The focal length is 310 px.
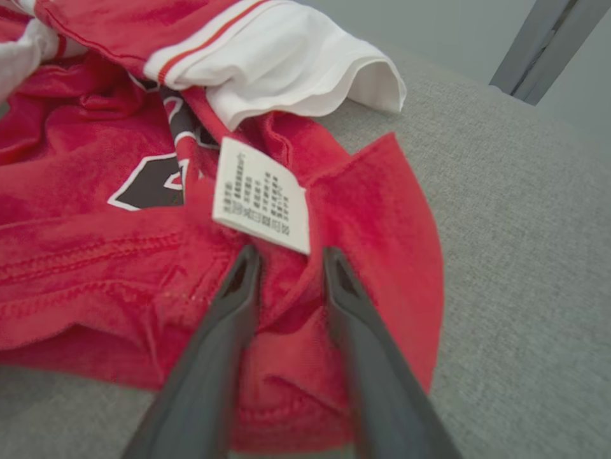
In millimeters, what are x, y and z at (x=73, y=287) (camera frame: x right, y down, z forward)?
(-73, 18, 92)

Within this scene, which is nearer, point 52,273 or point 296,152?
point 52,273

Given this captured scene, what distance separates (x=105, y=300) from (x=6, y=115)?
0.380 ft

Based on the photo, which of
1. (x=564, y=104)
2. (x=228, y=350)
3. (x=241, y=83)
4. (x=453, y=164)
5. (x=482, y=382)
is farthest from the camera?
(x=564, y=104)

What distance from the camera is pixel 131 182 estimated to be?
13.1 cm

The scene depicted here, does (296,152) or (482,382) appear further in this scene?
(296,152)

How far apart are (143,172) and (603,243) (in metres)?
0.216

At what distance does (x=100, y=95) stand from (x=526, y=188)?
0.731 ft

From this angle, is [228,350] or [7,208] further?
[7,208]

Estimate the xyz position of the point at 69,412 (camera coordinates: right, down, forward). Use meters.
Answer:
(-0.074, 0.058, 0.091)

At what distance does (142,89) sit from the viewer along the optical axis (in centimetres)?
15.0

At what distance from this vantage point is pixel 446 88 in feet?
0.757

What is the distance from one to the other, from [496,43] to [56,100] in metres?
0.544

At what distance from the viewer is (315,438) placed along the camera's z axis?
86 millimetres

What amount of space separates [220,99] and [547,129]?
8.41 inches

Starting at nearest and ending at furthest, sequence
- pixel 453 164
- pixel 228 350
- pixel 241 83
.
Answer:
pixel 228 350
pixel 241 83
pixel 453 164

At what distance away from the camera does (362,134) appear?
0.587 ft

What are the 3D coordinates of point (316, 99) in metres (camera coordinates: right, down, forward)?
(0.005, -0.061, 0.149)

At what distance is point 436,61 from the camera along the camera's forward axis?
1.690 feet

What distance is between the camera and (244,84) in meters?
0.134

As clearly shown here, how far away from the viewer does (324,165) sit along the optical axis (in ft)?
0.427

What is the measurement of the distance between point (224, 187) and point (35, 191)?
0.088 meters

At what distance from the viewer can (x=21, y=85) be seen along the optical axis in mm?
130
